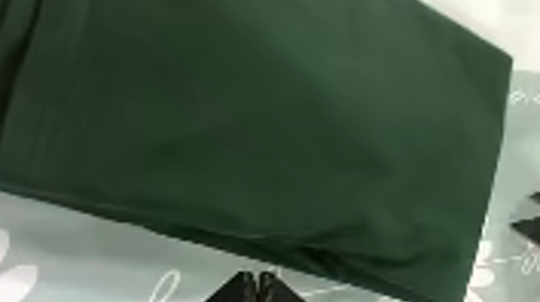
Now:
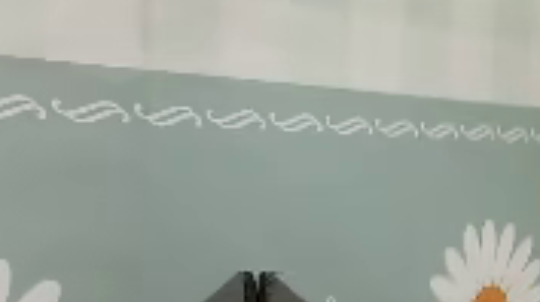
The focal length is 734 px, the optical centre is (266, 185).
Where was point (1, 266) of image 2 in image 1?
out of view
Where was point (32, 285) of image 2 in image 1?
out of view
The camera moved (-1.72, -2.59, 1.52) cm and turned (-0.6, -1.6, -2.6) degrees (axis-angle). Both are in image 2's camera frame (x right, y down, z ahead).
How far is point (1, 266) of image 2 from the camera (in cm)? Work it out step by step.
Match in image 1: out of view, so can't triangulate
Depth ≈ 27.4 cm
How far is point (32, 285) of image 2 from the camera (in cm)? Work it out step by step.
Match in image 1: out of view, so can't triangulate
Depth ≈ 28.2 cm
